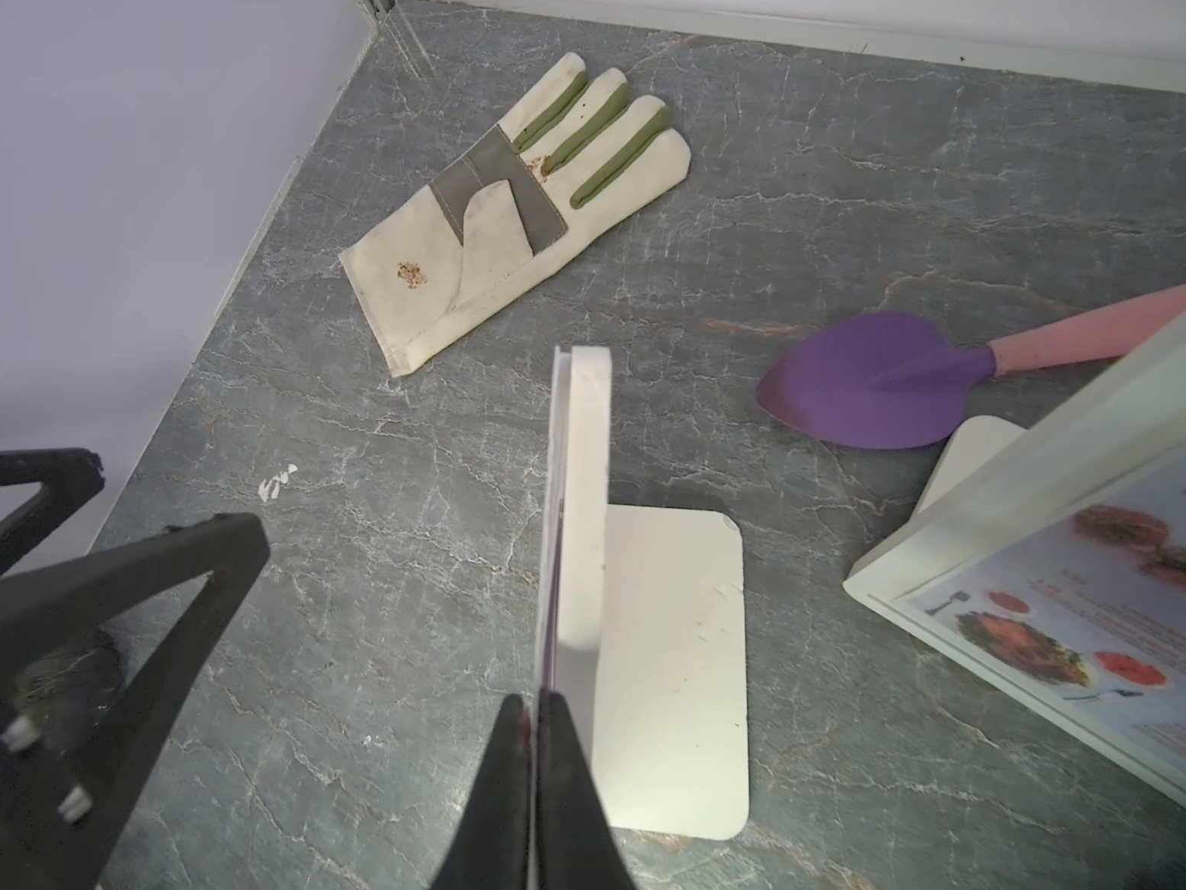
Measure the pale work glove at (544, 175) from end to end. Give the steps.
True size ≈ 25.4 cm
Opposite edges: (363, 308), (653, 96)
Size in the image = √((653 - 363)² + (308 - 96)²) = 359 px
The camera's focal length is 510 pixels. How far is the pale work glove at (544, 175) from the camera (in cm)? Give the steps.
Distance from the camera = focal length · true size / size in the image = 510 · 25.4 / 359 = 36.1 cm
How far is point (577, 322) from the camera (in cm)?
34.1
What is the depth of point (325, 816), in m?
0.317
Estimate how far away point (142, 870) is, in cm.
35.0
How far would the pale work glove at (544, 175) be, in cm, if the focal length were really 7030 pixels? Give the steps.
Distance from the camera = focal length · true size / size in the image = 7030 · 25.4 / 359 = 497.4 cm
